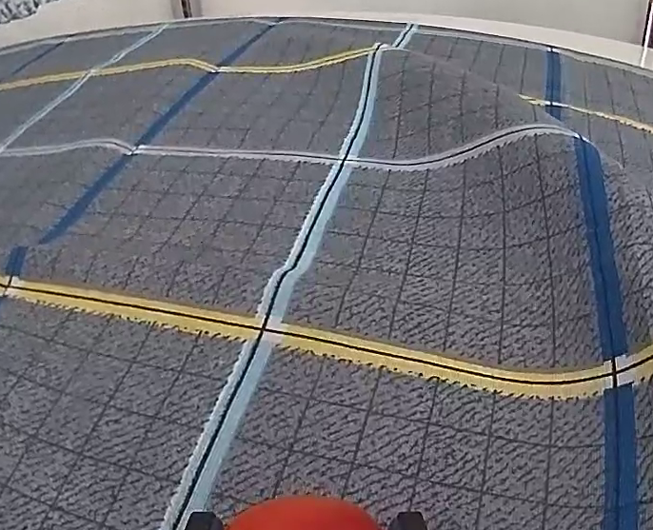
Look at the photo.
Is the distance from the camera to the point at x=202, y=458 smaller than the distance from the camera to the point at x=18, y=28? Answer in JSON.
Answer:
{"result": true}
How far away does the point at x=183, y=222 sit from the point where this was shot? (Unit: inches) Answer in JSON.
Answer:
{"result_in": 8.7}
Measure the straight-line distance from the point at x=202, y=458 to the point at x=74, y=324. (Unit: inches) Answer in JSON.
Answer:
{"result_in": 2.8}
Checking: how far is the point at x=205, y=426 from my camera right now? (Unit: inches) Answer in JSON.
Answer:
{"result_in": 5.8}
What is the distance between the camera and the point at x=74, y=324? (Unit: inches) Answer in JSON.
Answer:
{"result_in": 7.0}
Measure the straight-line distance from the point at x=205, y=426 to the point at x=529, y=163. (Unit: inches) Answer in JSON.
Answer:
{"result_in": 5.8}
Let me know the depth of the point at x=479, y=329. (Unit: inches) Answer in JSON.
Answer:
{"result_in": 6.7}
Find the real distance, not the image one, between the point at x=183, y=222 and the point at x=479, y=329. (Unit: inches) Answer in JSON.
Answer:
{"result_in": 4.6}
